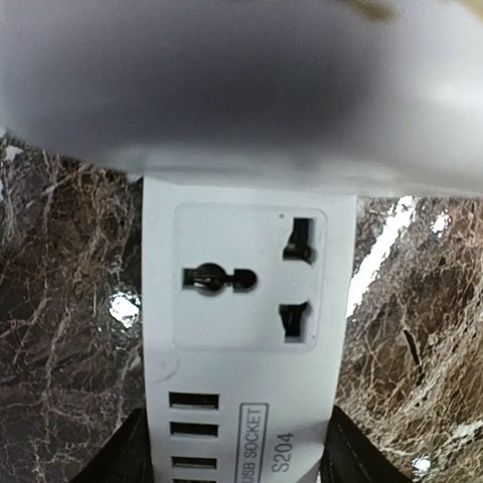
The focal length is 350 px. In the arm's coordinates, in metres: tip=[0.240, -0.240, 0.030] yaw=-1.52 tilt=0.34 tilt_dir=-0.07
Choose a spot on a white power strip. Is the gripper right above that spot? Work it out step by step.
White power strip: at (248, 267)
Where the gripper would land: (240, 425)
Error right in the picture ≈ 0.003 m
Error up in the picture ≈ 0.050 m
Picture right, in the arm's axes = (cos(yaw), sin(yaw)) = (cos(-1.52), sin(-1.52)) = (0.051, -0.999)
Picture up, in the arm's axes = (-sin(yaw), cos(yaw)) = (0.999, 0.051)
Move = error right × picture right + error up × picture up = 0.003 × (0.051, -0.999) + 0.050 × (0.999, 0.051) = (0.050, 0.000) m
New position = tip + move = (0.240, -0.240) + (0.050, 0.000) = (0.290, -0.240) m
Distance to move = √(0.050² + 0.000²) = 0.050 m
Lined up (within 0.02 m)? 0.050 ≥ 0.02, so no
